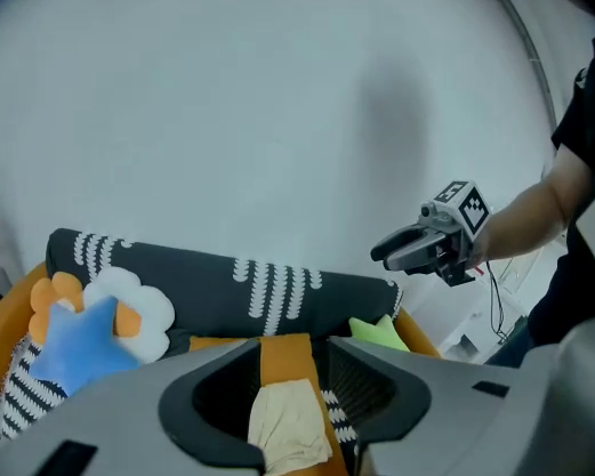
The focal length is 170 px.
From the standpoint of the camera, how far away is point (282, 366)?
410mm

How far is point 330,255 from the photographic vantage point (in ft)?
2.016

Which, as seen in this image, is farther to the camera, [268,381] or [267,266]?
[267,266]

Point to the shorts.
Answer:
(290, 428)

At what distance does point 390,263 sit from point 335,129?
40.2 cm

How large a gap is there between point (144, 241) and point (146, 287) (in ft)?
0.515

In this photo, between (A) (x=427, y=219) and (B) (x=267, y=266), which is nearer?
(A) (x=427, y=219)

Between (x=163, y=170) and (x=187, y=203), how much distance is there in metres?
0.117

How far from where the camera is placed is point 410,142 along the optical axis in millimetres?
490

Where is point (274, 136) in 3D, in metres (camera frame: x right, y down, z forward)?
(-0.059, -0.272, 0.427)

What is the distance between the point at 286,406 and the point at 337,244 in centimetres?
50.7

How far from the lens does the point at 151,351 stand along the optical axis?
0.357 metres

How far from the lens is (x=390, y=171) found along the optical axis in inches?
20.60

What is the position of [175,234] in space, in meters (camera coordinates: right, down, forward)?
(-0.384, -0.016, 0.476)

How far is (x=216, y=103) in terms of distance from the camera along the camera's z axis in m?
0.359

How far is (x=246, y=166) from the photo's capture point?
44.4 centimetres

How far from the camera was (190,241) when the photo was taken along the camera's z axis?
1.626 feet
